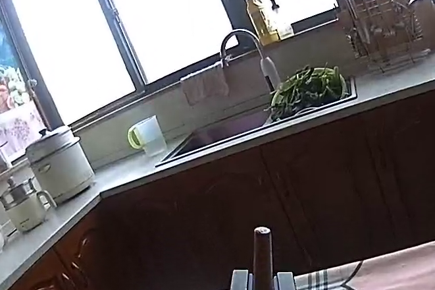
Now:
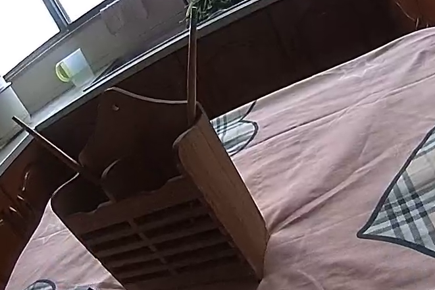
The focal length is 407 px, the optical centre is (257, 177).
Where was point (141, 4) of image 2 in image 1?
[223, 80]
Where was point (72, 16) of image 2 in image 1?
[149, 77]
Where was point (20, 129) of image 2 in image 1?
[83, 189]
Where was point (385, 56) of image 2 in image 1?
out of view
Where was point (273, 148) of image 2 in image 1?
out of view
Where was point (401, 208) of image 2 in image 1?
out of view
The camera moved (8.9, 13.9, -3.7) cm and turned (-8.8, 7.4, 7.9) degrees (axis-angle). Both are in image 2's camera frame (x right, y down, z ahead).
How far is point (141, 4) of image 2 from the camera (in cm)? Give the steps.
Match in image 1: (223, 80)
Lens distortion: too large to triangulate
Depth ≈ 176.1 cm
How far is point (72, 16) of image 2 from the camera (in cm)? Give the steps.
Match in image 1: (149, 77)
Lens distortion: too large to triangulate
Depth ≈ 199.9 cm
